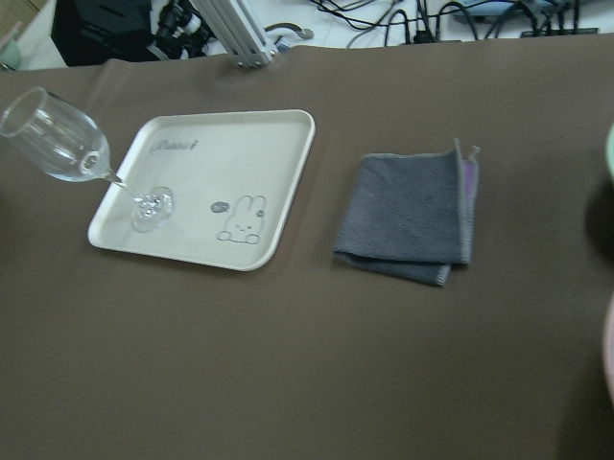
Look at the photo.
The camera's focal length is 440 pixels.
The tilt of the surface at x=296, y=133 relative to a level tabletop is 3°.
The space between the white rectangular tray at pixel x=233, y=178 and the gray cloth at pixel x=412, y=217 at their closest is 7.5 cm.
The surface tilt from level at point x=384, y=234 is 5°.
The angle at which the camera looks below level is 53°.
